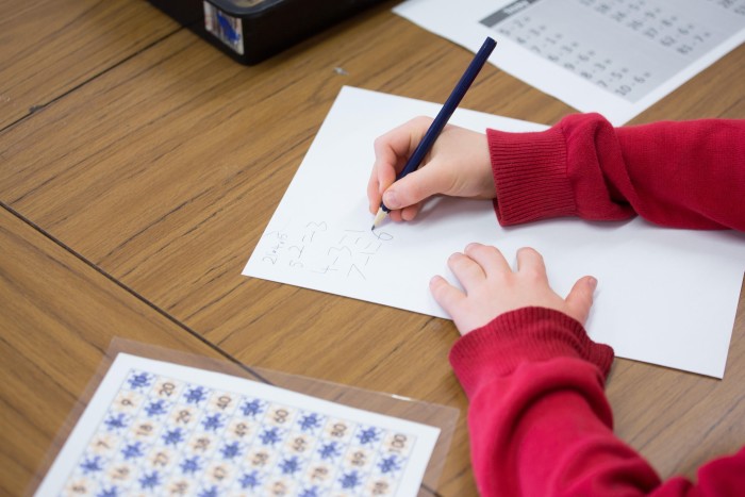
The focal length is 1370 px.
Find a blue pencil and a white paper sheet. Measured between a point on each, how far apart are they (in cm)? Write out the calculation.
Blue pencil: at (442, 118), depth: about 87.2 cm
White paper sheet: at (404, 258), depth: about 84.5 cm
Offset in the image plane: about 9.2 cm
Depth offset = 87.2 - 84.5 = 2.7 cm
Total distance = sqrt(offset in the image plane^2 + depth offset^2) = sqrt(9.2^2 + 2.7^2) = 9.6 cm
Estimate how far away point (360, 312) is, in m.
0.814
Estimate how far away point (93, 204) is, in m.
0.874
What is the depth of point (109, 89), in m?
0.956
